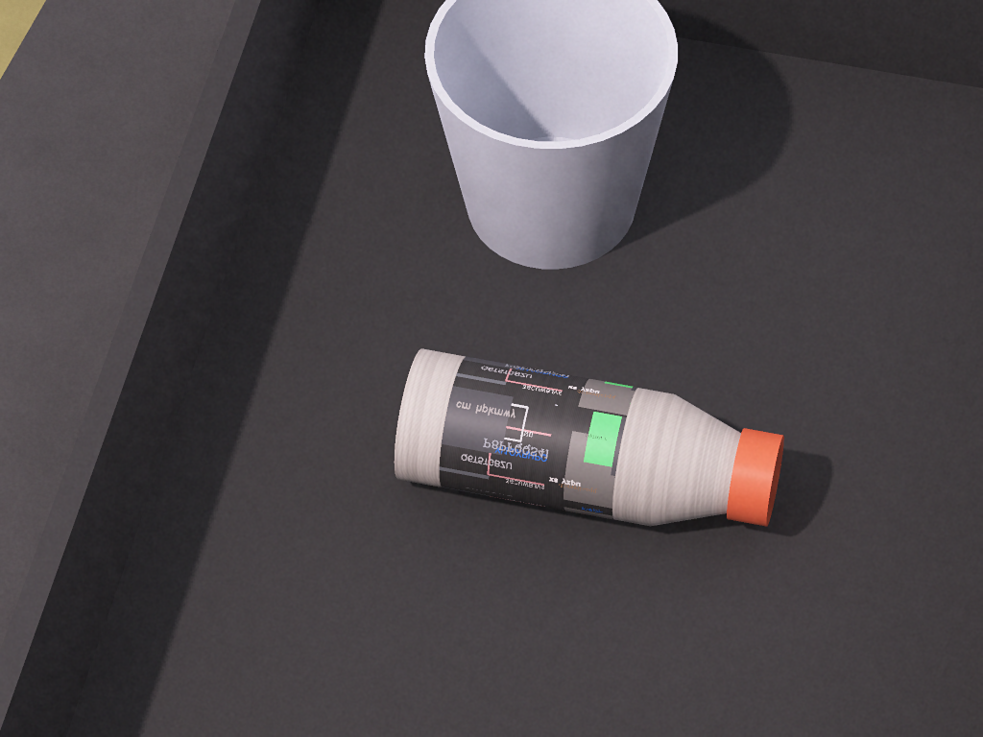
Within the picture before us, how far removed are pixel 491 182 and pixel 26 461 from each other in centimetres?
18.1

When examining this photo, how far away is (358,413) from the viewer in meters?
1.299

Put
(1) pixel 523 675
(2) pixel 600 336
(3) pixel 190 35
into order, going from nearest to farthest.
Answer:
(1) pixel 523 675 < (2) pixel 600 336 < (3) pixel 190 35

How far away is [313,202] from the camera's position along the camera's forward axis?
1353 mm

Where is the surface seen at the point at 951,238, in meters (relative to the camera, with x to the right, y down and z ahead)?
(0.159, -0.045, 1.339)

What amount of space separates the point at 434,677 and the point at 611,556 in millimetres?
73

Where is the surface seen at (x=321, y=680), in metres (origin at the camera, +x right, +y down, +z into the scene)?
(-0.054, 0.100, 1.237)

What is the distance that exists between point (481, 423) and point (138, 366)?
0.365ft

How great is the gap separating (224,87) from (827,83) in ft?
0.748

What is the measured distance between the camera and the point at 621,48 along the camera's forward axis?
52.06 inches

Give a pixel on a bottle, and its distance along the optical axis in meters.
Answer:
(578, 444), 1.241 meters

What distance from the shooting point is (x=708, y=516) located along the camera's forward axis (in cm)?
127.2

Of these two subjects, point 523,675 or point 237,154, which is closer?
point 523,675

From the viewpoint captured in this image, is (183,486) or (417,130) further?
(417,130)

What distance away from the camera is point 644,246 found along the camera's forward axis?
4.393ft

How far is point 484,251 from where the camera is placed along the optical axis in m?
1.339

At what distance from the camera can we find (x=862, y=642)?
124.3cm

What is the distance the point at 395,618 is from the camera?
4.103ft
